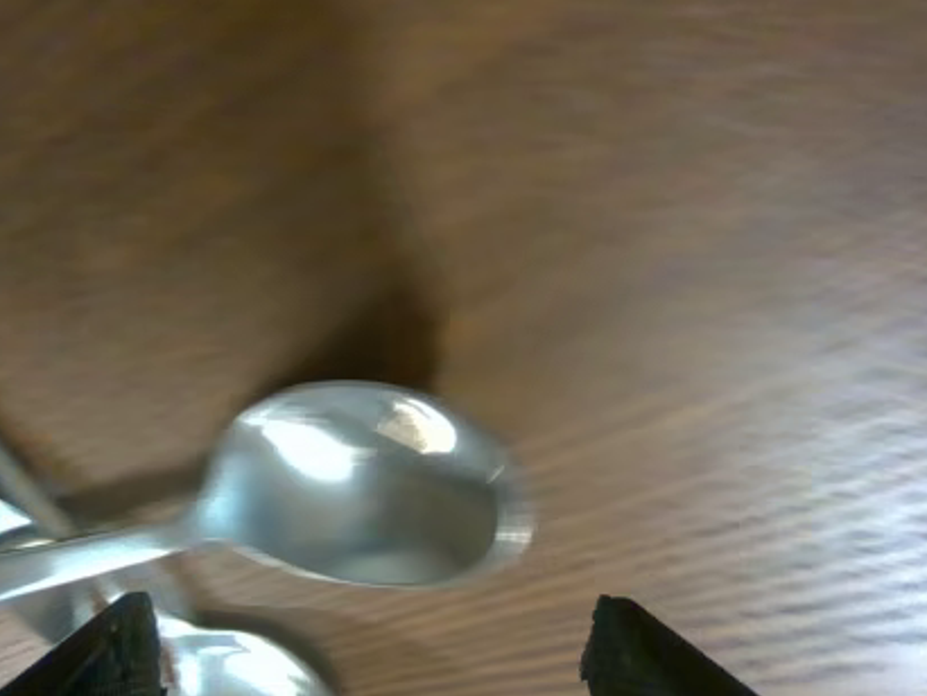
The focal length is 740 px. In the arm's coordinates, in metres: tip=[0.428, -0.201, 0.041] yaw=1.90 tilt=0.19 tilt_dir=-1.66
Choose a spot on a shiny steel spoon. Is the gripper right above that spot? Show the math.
Shiny steel spoon: pixel (360, 491)
Going straight down, the gripper lands at: (409, 484)
Gap right in the picture ≈ -0.008 m
Gap up in the picture ≈ -0.002 m
Picture right, in the arm's axes = (cos(yaw), sin(yaw)) = (cos(1.90), sin(1.90)) = (-0.323, 0.946)
Picture up, in the arm's axes = (-sin(yaw), cos(yaw)) = (-0.946, -0.323)
Move = gap right × picture right + gap up × picture up = -0.008 × (-0.323, 0.946) + (-0.002) × (-0.946, -0.323) = (0.004, -0.007) m
New position = tip + move = (0.428, -0.201) + (0.004, -0.007) = (0.432, -0.208) m
Length of the move = √(0.004² + (-0.007)²) = 0.008 m
Lined up (within 0.02 m)? 0.008 < 0.02, so yes
